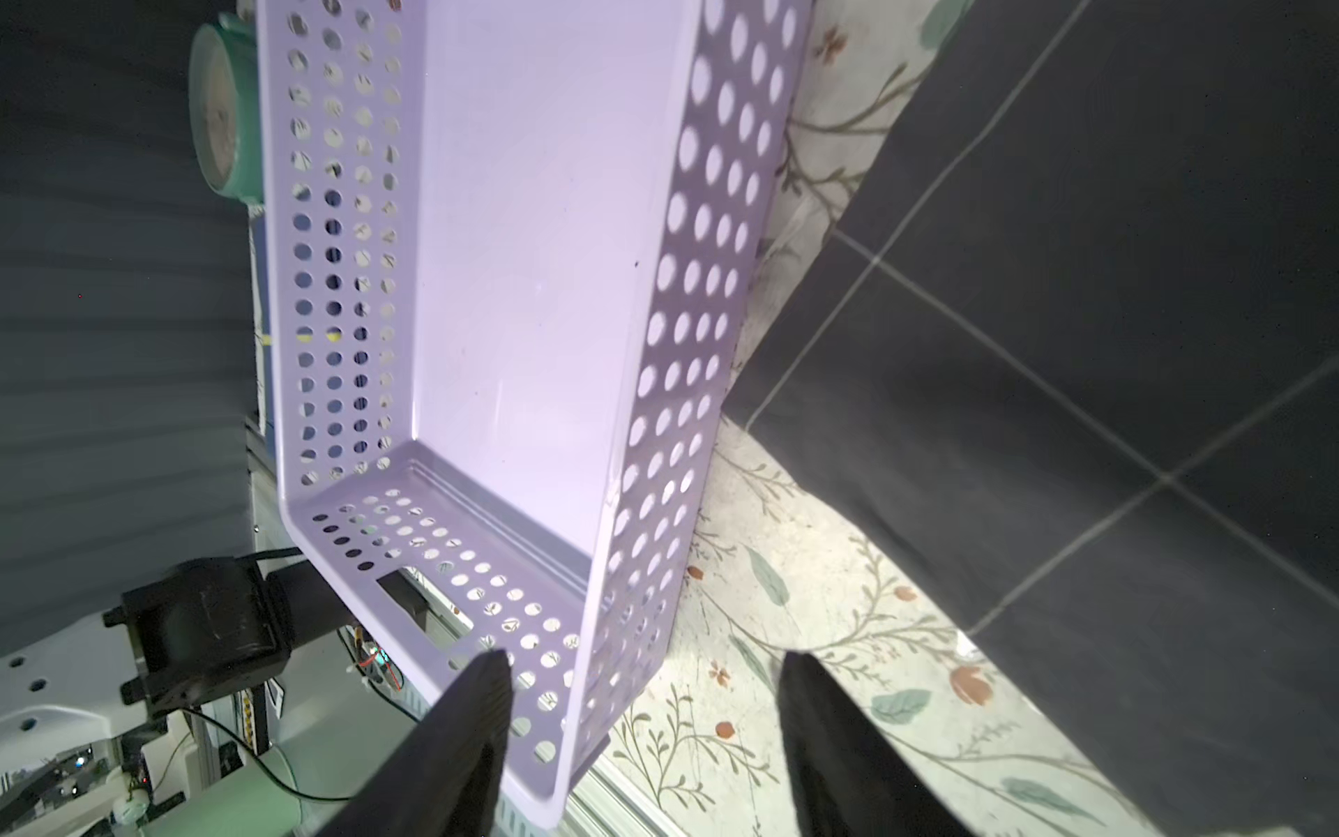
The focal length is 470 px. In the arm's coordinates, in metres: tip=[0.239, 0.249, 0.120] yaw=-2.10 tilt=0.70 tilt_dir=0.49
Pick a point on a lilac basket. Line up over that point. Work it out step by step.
Lilac basket: at (523, 158)
Where the gripper would land: (822, 519)
Gap right in the picture ≈ -0.162 m
Gap up in the picture ≈ 0.159 m
Picture right, in the arm's axes = (cos(yaw), sin(yaw)) = (cos(-2.10), sin(-2.10)) = (-0.505, -0.863)
Picture up, in the arm's axes = (-sin(yaw), cos(yaw)) = (0.863, -0.505)
Move = gap right × picture right + gap up × picture up = -0.162 × (-0.505, -0.863) + 0.159 × (0.863, -0.505) = (0.219, 0.060) m
Target = tip + move = (0.239, 0.249) + (0.219, 0.060) = (0.458, 0.309) m
Distance to move = √(0.219² + 0.060²) = 0.227 m
Lined up to begin with (within 0.02 m)? 0.227 ≥ 0.02, so no
